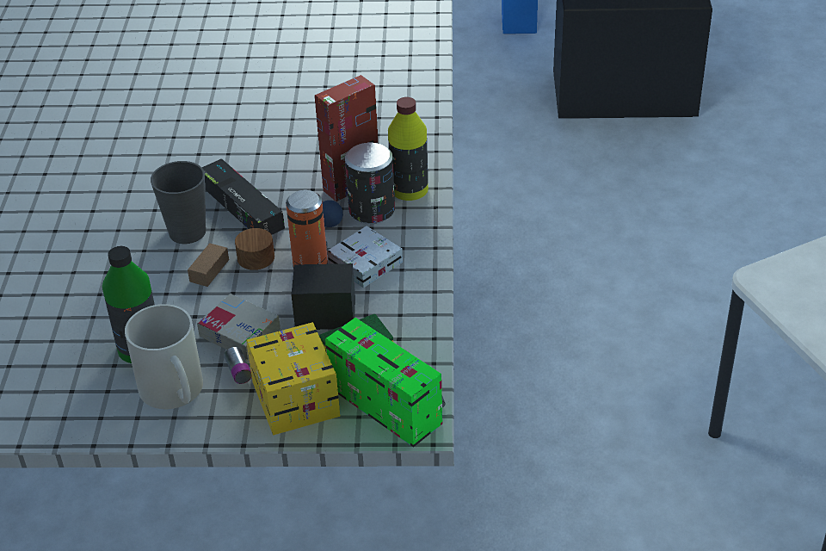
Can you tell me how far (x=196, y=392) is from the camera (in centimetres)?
187.5

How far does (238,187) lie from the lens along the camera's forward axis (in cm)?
217.5

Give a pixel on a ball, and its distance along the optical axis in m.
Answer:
(332, 213), 2.120 m

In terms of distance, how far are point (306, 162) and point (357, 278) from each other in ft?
1.07

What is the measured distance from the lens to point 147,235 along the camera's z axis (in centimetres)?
214.7

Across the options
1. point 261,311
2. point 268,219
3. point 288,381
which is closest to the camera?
point 288,381

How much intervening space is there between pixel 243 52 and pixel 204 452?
99.0 centimetres

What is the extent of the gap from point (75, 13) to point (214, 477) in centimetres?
102.1

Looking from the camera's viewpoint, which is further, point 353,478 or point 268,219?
point 353,478

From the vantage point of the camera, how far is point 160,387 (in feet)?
6.02

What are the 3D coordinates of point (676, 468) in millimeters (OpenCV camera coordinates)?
(569, 417, 2937)

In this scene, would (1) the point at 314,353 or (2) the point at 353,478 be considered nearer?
(1) the point at 314,353

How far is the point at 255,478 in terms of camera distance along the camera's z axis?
2951 millimetres

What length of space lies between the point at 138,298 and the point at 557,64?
233.5 cm

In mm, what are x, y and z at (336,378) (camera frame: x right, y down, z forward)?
(-104, 140, 1853)

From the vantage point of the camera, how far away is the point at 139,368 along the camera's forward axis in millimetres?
1822

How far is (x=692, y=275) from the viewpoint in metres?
3.41

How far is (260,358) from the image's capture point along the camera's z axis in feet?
5.95
